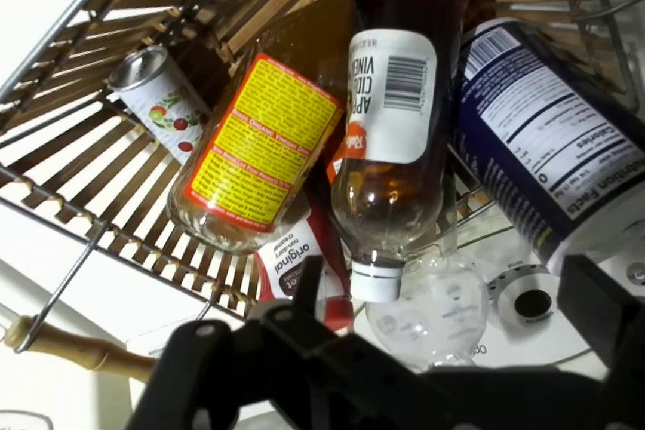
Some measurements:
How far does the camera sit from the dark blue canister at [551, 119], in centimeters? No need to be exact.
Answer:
22 cm.
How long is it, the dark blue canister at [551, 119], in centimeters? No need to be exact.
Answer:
12 cm.
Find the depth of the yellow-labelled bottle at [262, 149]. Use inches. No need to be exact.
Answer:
10 in.
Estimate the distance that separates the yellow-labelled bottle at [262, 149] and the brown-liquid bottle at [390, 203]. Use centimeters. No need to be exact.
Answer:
8 cm.
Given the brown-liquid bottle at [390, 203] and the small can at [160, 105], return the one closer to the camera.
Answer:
The brown-liquid bottle.
